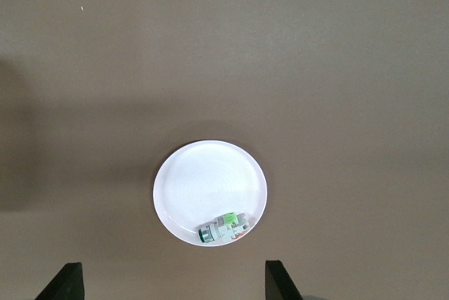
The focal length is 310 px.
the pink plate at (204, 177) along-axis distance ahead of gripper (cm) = 34.5
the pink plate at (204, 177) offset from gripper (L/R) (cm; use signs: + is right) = 3.0
